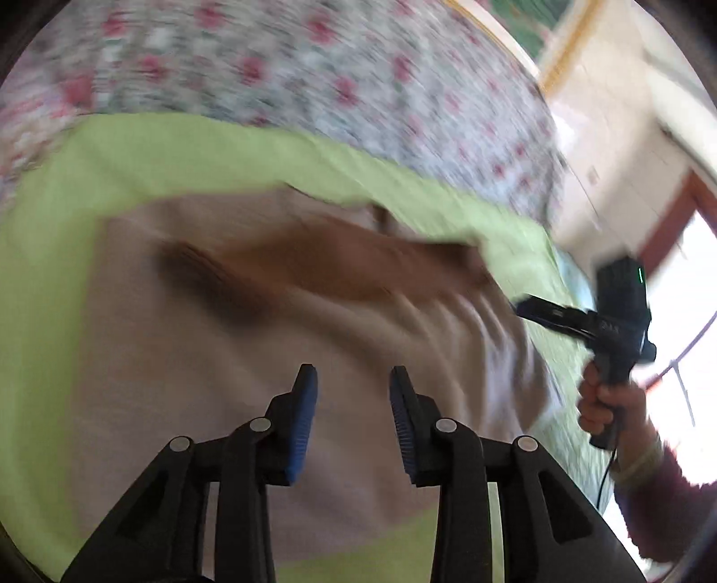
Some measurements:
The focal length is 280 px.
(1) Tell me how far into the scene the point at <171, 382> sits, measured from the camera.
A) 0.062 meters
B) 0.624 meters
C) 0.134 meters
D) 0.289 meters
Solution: C
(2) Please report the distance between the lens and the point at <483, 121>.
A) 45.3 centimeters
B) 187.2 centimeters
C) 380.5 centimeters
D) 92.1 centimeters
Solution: A
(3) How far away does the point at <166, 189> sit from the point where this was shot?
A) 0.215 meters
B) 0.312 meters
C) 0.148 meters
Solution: A
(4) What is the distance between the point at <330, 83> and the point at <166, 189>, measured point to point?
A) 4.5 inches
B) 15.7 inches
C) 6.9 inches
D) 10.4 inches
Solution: D
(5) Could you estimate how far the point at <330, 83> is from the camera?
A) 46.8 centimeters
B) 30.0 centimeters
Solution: B
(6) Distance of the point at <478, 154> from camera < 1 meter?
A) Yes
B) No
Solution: A
